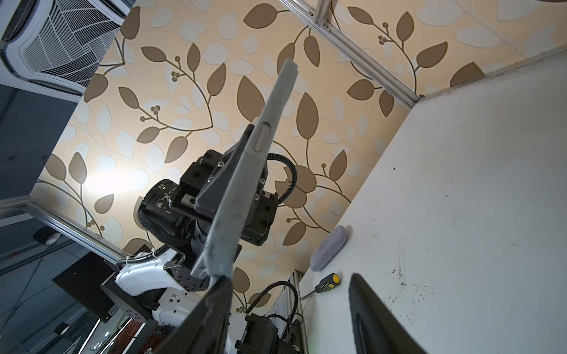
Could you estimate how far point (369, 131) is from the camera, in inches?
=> 29.1
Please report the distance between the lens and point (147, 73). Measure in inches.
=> 26.6
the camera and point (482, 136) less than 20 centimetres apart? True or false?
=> False.
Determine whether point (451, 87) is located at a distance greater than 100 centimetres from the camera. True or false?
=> False.
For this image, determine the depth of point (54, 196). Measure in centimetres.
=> 69.6
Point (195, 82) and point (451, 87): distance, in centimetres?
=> 78.8
